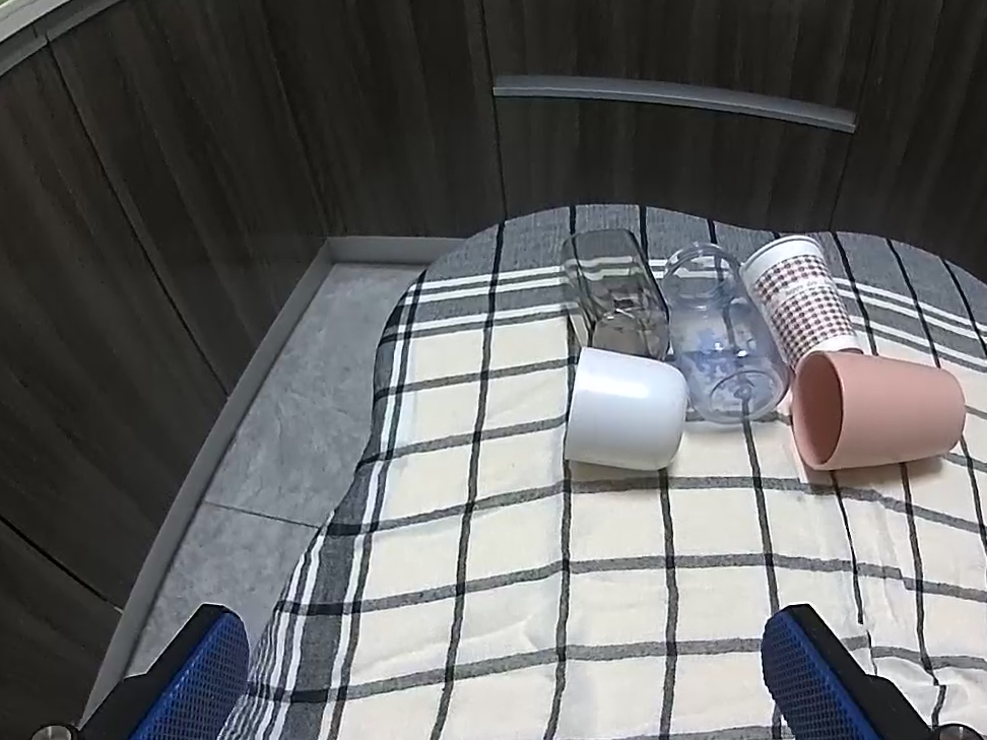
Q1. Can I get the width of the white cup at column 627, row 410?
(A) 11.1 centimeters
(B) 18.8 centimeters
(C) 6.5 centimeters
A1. C

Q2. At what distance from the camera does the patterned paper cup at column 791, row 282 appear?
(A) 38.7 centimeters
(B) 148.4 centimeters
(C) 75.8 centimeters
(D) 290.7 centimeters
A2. A

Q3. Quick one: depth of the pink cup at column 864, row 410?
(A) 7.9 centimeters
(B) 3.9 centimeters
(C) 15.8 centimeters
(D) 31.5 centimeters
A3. D

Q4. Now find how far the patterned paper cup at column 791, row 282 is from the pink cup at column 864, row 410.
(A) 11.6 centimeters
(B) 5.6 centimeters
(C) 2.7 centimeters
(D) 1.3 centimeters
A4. A

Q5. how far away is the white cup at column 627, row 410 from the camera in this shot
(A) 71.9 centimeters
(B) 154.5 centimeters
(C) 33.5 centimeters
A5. C

